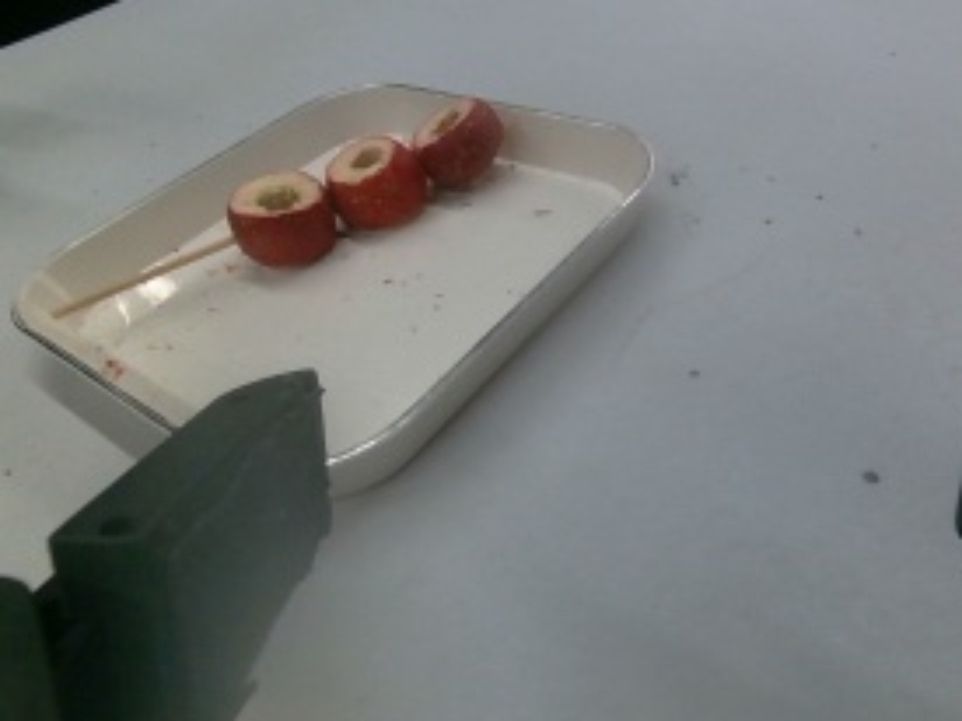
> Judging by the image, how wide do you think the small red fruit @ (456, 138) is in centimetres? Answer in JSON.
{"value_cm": 2.8}
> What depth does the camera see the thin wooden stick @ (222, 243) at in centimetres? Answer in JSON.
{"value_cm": 24.7}
